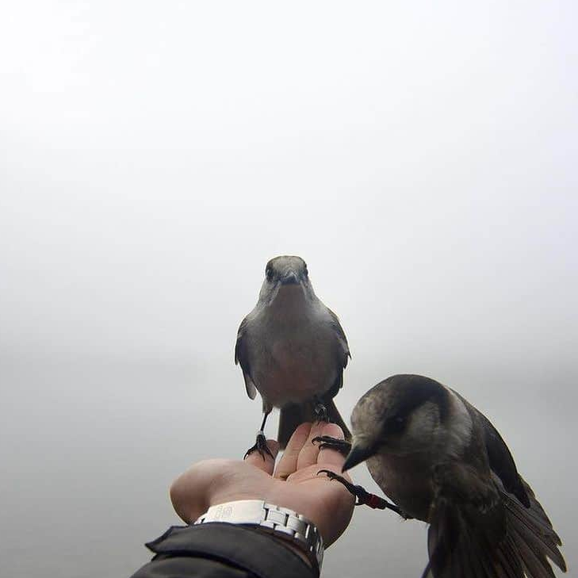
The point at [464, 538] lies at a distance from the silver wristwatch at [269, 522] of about 0.183m.
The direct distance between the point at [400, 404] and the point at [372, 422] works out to 0.025m.
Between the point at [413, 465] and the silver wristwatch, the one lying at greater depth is the point at [413, 465].
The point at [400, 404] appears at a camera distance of 0.450m.
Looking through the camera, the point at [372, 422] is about 0.446m away.
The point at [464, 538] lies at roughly 0.433m from the camera.
